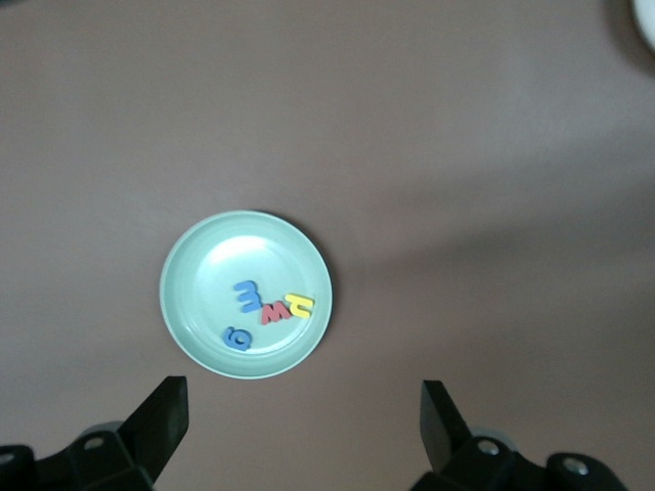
What would you say the width of the green plate is? Roughly is fine.
About 198 mm.

please estimate depth for the green plate
Roughly is fine.
About 474 mm.

